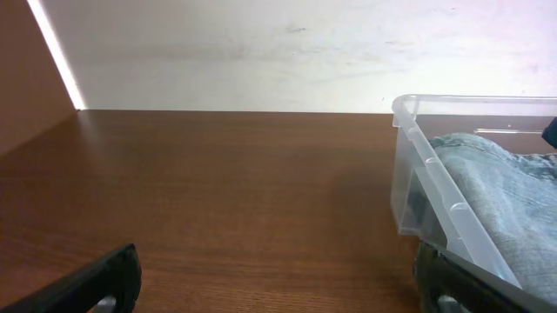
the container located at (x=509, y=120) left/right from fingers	right by 26.2 cm
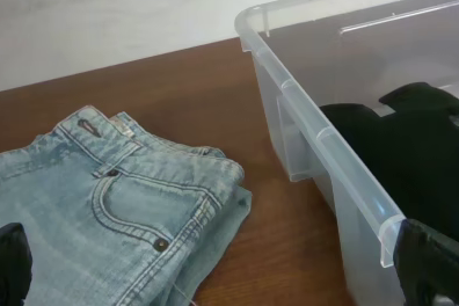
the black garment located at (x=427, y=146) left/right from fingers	right by 14.3 cm
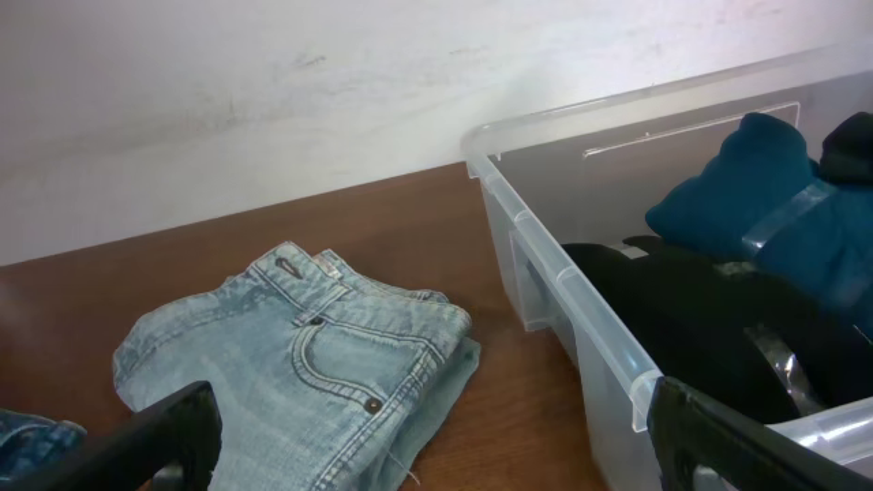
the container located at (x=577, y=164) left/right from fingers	right by 11.2 cm
